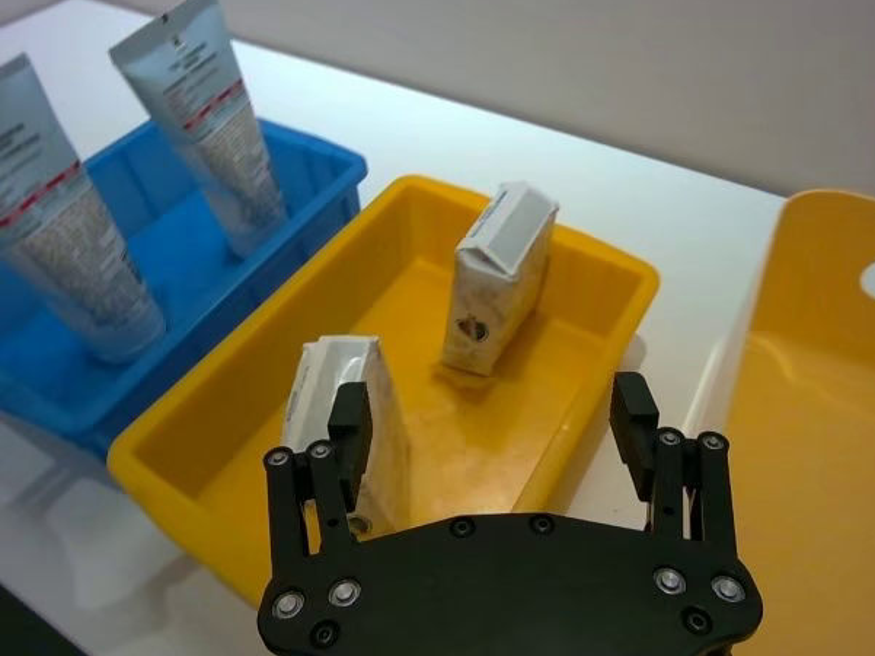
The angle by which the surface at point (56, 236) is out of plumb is 11°.
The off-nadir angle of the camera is 37°.
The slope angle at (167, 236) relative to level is 3°.
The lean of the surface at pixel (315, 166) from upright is 5°.
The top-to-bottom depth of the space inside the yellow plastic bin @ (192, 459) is 6.8cm.
